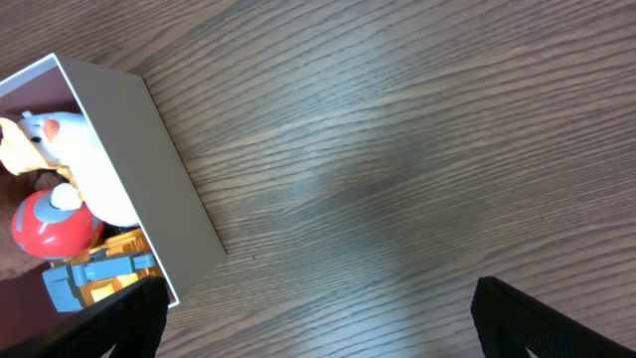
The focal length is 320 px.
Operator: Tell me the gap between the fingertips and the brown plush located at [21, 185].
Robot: Distance is 29.8 cm.
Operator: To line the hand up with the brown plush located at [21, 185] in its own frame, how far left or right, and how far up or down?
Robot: It's 24.4 cm left and 4.5 cm down in the gripper's frame.
